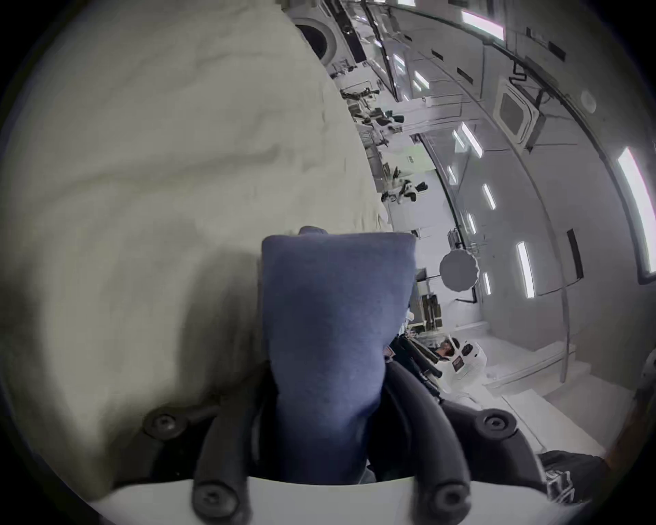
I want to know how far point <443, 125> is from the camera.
About 5.02m.
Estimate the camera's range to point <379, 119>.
It's about 3.45m away.
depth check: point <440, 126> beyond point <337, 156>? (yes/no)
yes
